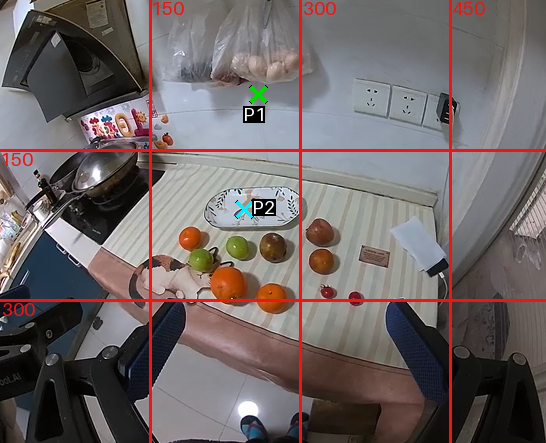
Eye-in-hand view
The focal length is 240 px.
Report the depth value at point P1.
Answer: 60.7 centimetres
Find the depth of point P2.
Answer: 68.8 centimetres
